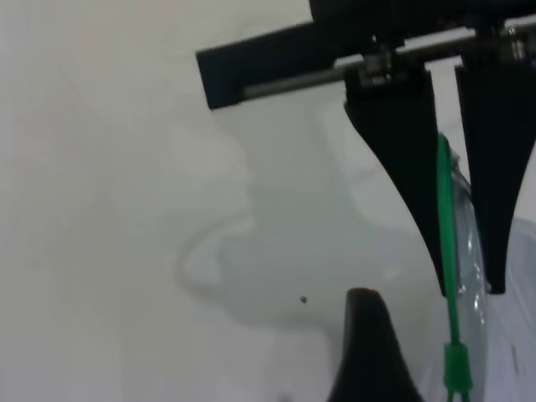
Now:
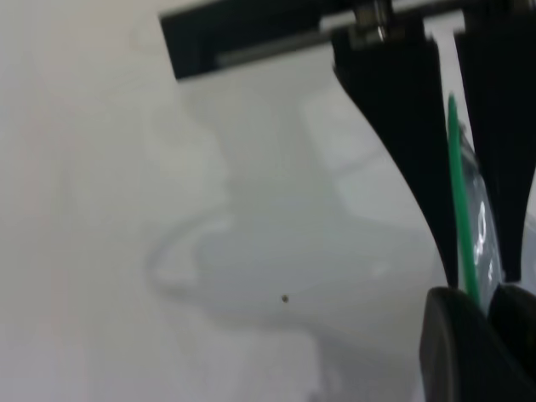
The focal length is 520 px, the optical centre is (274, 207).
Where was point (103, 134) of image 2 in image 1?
[135, 142]
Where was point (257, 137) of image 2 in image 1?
[277, 146]
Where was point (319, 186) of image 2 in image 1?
[335, 194]
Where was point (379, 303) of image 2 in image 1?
[389, 306]
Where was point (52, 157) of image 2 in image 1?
[88, 164]
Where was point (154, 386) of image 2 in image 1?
[181, 377]
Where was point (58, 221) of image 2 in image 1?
[93, 223]
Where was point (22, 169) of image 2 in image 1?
[61, 174]
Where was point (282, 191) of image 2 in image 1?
[300, 198]
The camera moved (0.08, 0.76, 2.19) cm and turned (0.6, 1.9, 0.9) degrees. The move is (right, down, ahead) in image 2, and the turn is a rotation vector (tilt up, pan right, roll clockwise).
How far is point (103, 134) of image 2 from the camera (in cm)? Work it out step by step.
In image 1: (135, 142)
Lens distortion: small
Corrected for the turn = (135, 142) rotated by (-0.6, -1.9, -0.9) degrees = (116, 149)
Disparity in y = 149 - 134 = 15 px
Pixels from centre = 149 - 207 = -58 px
Depth = (focal length * move down - pixels from centre * move ahead) / disparity = (520 * 0.76 - (-58) * 2.19) / 15 = (395.2 - (-127.02)) / 15 = 522.22 / 15 = 34.8 cm
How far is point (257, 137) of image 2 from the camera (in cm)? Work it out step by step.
In image 1: (277, 146)
Lens distortion: small
Corrected for the turn = (277, 146) rotated by (-0.6, -1.9, -0.9) degrees = (259, 152)
Disparity in y = 152 - 137 = 15 px
Pixels from centre = 152 - 207 = -55 px
Depth = (focal length * move down - pixels from centre * move ahead) / disparity = (520 * 0.76 - (-55) * 2.19) / 15 = (395.2 - (-120.45)) / 15 = 515.65 / 15 = 34.4 cm
